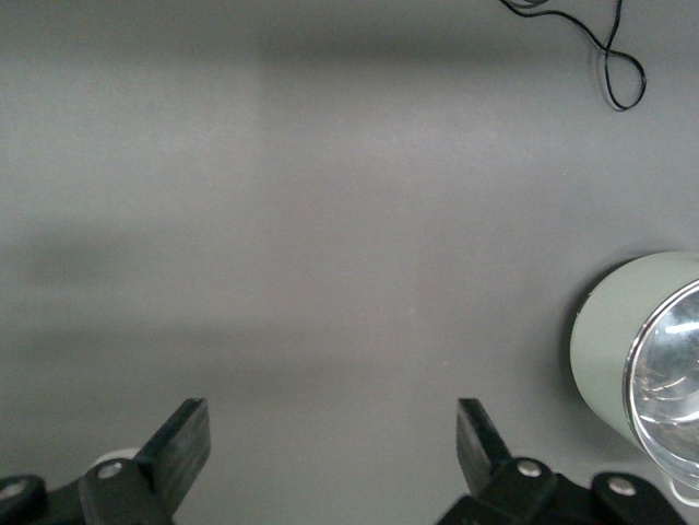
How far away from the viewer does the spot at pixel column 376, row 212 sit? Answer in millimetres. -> about 544 millimetres
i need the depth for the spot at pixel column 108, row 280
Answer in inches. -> about 21.7 inches
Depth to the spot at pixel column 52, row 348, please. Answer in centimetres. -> about 56.4 centimetres
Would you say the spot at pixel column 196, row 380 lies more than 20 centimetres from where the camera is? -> yes
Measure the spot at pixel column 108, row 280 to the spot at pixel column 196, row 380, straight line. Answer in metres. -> about 0.175 metres
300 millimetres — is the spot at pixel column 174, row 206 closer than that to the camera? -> no
